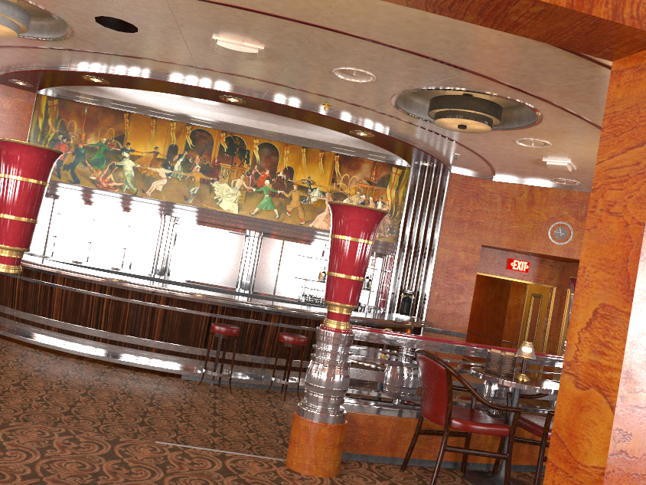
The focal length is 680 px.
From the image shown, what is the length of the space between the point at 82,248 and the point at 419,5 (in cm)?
998

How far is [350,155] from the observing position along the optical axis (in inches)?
453

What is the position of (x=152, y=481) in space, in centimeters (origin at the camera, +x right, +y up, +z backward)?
(-87, -121, -342)

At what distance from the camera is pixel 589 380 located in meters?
2.09

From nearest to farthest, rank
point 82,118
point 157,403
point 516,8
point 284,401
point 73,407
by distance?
point 516,8 < point 73,407 < point 157,403 < point 284,401 < point 82,118

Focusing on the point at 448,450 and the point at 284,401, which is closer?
the point at 448,450

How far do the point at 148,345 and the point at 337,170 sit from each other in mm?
4753

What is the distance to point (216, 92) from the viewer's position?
8.49 meters

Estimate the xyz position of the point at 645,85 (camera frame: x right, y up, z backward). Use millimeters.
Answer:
(975, 475, -2085)

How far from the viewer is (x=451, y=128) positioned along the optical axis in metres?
7.83

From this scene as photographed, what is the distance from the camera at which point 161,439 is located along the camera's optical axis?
5.53 m

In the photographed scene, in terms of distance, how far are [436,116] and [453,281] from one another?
4.55 metres

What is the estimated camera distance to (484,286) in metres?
15.7

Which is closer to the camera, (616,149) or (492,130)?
(616,149)

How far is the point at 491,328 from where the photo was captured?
48.9ft

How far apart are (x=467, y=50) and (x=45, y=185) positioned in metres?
3.56

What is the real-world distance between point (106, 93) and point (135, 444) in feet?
26.7

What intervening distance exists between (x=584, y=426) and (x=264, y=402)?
5876 mm

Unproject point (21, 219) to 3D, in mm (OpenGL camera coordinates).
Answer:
(-1737, 132, -3851)

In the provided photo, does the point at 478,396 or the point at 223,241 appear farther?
the point at 223,241

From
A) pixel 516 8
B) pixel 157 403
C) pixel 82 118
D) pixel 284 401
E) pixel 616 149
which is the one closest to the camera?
pixel 516 8

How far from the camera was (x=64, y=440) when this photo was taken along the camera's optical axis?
381 centimetres

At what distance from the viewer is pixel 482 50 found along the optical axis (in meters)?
5.63
